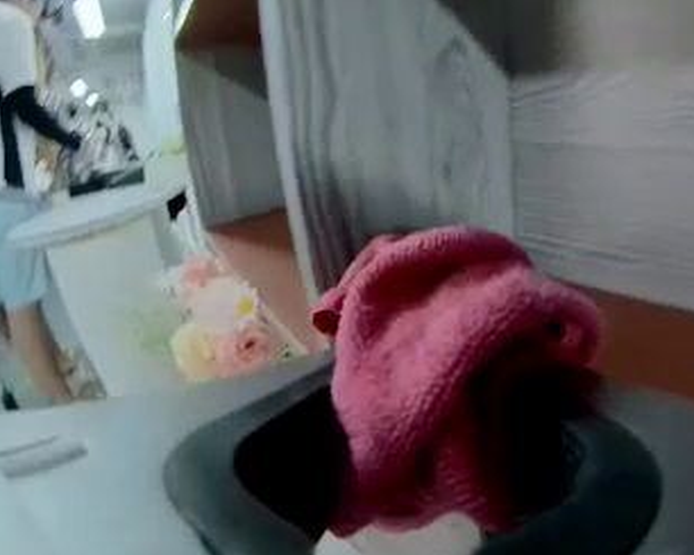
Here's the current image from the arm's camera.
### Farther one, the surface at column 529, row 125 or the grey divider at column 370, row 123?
surface at column 529, row 125

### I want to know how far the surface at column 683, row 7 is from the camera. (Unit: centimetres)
6.6

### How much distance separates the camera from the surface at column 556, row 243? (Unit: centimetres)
17.3

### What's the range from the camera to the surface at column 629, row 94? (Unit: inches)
4.1

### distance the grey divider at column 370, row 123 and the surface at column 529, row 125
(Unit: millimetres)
100

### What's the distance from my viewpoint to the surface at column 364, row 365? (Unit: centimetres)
9.4

